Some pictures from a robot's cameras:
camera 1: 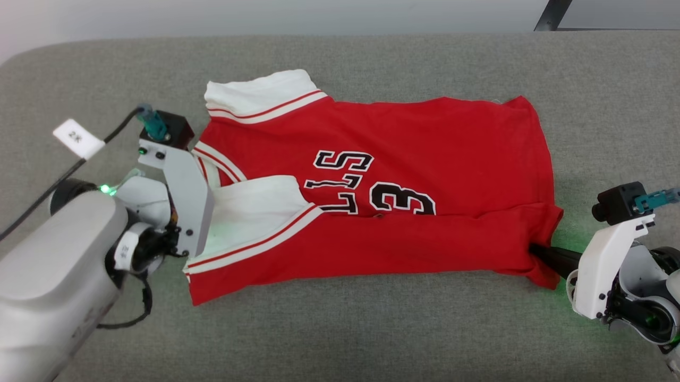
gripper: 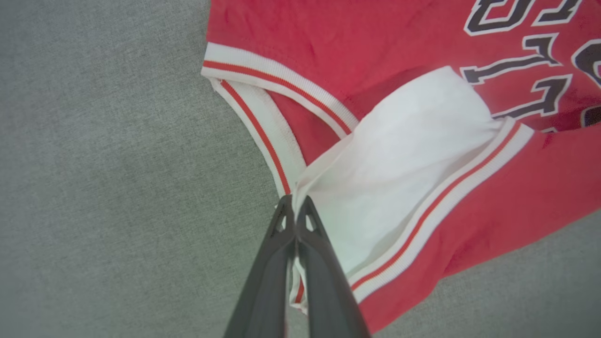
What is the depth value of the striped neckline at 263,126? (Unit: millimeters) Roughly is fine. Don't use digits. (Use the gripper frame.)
One hundred forty-seven millimetres

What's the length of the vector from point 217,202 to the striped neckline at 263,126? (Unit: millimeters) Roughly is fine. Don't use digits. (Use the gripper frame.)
Fifty-nine millimetres

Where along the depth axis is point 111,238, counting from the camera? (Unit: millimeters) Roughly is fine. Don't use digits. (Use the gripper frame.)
One hundred fifty-five millimetres

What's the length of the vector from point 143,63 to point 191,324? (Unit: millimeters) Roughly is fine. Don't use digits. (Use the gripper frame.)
One hundred eighty-five millimetres

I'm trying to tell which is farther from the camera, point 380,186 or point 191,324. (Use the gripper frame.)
Point 191,324

